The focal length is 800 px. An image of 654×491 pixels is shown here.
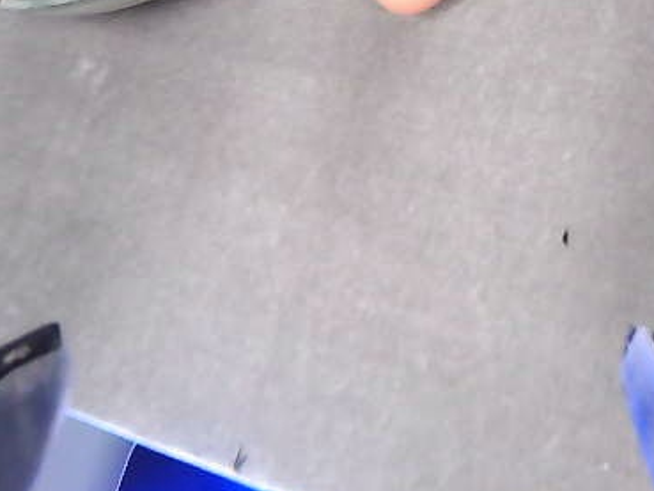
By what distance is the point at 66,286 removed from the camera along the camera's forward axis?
38.1cm

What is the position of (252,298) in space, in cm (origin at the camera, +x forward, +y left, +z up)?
(35.4, 3.3, -2.3)

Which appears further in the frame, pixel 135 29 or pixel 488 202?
pixel 135 29

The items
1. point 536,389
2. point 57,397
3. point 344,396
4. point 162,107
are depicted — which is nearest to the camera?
point 57,397

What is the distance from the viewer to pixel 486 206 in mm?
330

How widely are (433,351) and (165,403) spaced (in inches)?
4.74

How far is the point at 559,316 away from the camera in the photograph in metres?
0.32

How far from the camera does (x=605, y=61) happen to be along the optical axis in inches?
12.77

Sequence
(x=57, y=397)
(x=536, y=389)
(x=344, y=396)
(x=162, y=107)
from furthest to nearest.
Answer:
(x=162, y=107)
(x=344, y=396)
(x=536, y=389)
(x=57, y=397)

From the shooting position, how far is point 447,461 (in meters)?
0.32

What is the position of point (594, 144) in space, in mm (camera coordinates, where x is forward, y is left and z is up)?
(320, -109, 41)

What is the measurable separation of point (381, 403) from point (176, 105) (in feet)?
0.56

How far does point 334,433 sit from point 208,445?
0.183ft

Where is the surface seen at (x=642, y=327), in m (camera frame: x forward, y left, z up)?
(0.304, -0.120, -0.031)

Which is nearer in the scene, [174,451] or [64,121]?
[174,451]

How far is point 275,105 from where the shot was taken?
36.6 cm

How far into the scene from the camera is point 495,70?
1.109 feet

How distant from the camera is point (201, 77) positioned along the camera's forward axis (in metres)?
0.38

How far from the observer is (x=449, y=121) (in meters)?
0.34

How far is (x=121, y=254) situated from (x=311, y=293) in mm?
95

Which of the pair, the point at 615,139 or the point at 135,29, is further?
the point at 135,29

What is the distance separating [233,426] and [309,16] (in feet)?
0.62

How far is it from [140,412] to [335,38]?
0.19 meters
